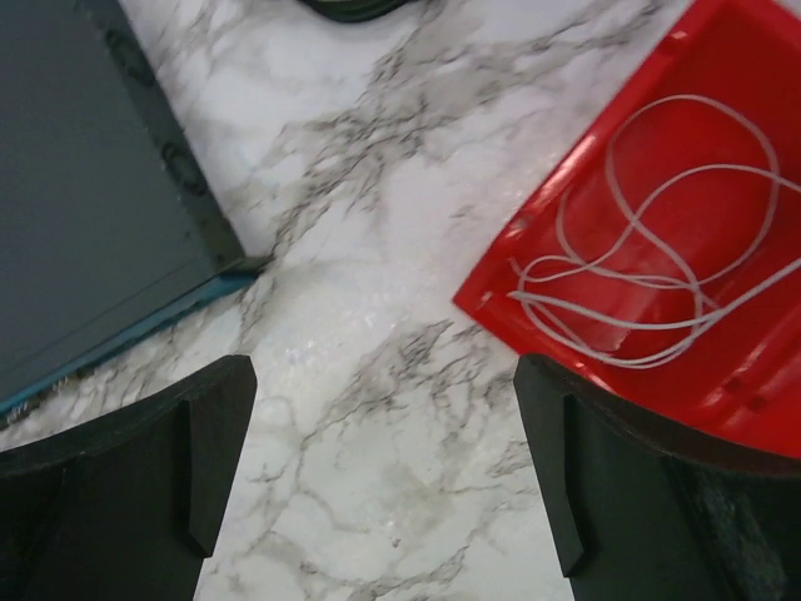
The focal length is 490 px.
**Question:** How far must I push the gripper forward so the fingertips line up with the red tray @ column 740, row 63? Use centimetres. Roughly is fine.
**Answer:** That'd be 14 centimetres.

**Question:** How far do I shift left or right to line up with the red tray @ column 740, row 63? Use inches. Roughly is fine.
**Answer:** Something like 6 inches to the right.

